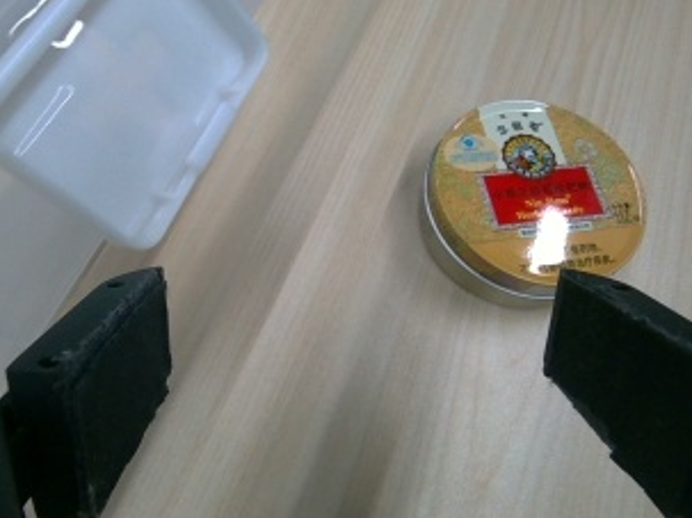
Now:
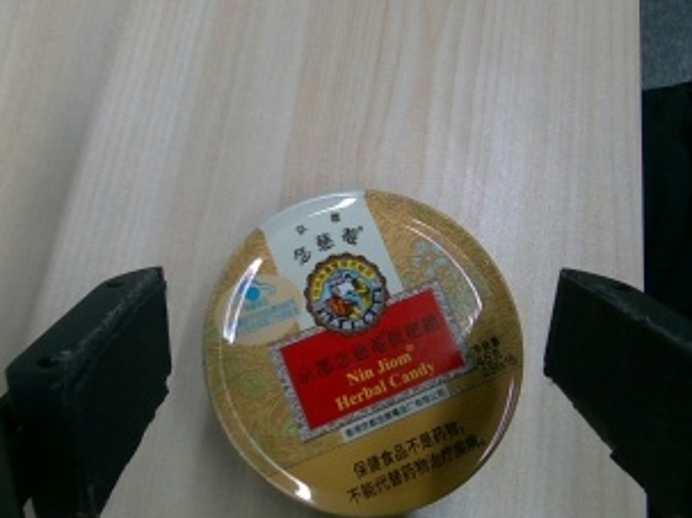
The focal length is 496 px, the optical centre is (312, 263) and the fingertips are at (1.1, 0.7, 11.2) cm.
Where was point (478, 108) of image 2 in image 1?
[615, 95]
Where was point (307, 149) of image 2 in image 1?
[492, 97]
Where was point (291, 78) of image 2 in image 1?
[485, 54]
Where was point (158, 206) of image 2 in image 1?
[390, 106]
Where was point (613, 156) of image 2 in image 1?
out of view
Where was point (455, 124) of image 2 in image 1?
[598, 102]
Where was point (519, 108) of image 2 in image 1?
[645, 104]
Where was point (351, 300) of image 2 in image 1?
[531, 161]
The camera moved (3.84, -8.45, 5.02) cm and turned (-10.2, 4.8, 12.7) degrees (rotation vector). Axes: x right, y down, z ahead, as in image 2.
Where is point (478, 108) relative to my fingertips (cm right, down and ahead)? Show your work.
In image 1: (615, 95)
Lens distortion: small
With the camera's turn undone = (615, 95) rotated by (10.2, -4.8, -12.7) degrees = (530, -63)
Disparity in y = -63 − 108 = -171 px
Pixels from centre = -63 − 263 = -326 px
Depth = (focal length × move down − pixels from centre × move ahead) ÷ disparity = (496 × (-8.45) − (-326) × 5.02) ÷ (-171) = (-4191.2 − (-1636.52)) ÷ (-171) = -2554.68 ÷ (-171) = 14.9 cm
Right of the camera = (x − centre x) × depth ÷ focal length = (478 − 312) × 14.9 ÷ 496 = 5.0 cm
Down from the camera = (y − centre y) × depth ÷ focal length = (108 − 263) × 14.9 ÷ 496 = -4.7 cm
Offset = (right, down, depth) − fingertips = (5.0, -4.7, 14.9) − (1.1, 0.7, 11.2) = (3.9, -5.4, 3.7) cm
Is that point where the fingertips would close? no
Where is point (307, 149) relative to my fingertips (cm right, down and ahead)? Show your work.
In image 1: (492, 97)
Lens distortion: small
With the camera's turn undone = (492, 97) rotated by (10.2, -4.8, -12.7) degrees = (407, -37)
Disparity in y = -37 − 149 = -186 px
Pixels from centre = -37 − 263 = -300 px
Depth = (focal length × move down − pixels from centre × move ahead) ÷ disparity = (496 × (-8.45) − (-300) × 5.02) ÷ (-186) = (-4191.2 − (-1506)) ÷ (-186) = -2685.2 ÷ (-186) = 14.4 cm
Right of the camera = (x − centre x) × depth ÷ focal length = (307 − 312) × 14.4 ÷ 496 = -0.1 cm
Down from the camera = (y − centre y) × depth ÷ focal length = (149 − 263) × 14.4 ÷ 496 = -3.3 cm
Offset = (right, down, depth) − fingertips = (-0.1, -3.3, 14.4) − (1.1, 0.7, 11.2) = (-1.2, -4.0, 3.2) cm
Is that point where the fingertips would close? no
